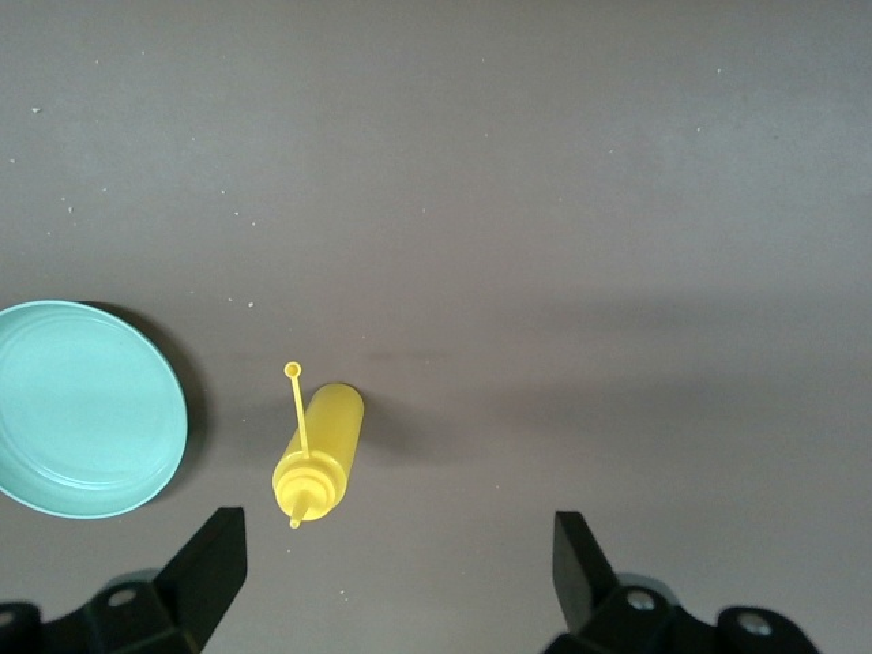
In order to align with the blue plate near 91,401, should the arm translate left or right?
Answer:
left
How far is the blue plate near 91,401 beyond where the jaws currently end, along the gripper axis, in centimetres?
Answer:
30.2 centimeters
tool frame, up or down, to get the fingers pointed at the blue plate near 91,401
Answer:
down
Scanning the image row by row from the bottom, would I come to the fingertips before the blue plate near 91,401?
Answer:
yes
